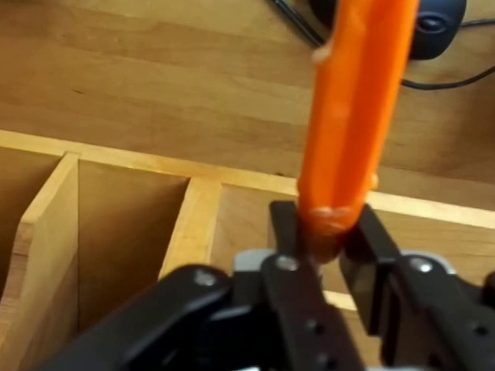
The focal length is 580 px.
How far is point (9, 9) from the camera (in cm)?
44.9
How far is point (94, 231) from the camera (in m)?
0.346
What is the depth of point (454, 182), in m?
0.483
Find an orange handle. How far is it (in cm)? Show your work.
Location: (363, 54)
Endpoints: (317, 52), (403, 73)
Size in the image = √((403 − 317)² + (73 − 52)²) = 89 px
Real size ≈ 2.0 cm
Depth = focal length × real size ÷ size in the image = 580 × 2.0 ÷ 89 = 13.0 cm
